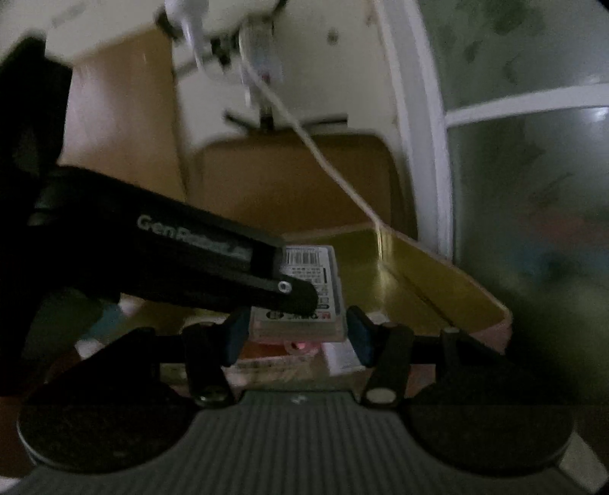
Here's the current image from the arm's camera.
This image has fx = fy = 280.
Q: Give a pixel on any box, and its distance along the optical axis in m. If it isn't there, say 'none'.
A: [438, 274], 0.248 m
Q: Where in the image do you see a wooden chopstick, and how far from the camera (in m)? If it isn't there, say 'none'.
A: none
